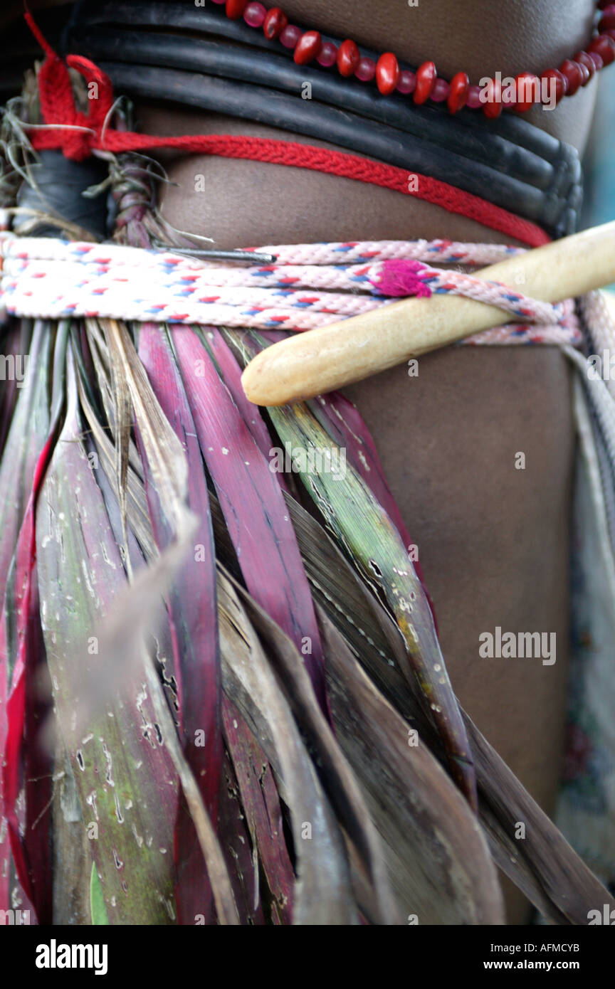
The red braided cord at [239, 147] is roughly 0.8 cm across.
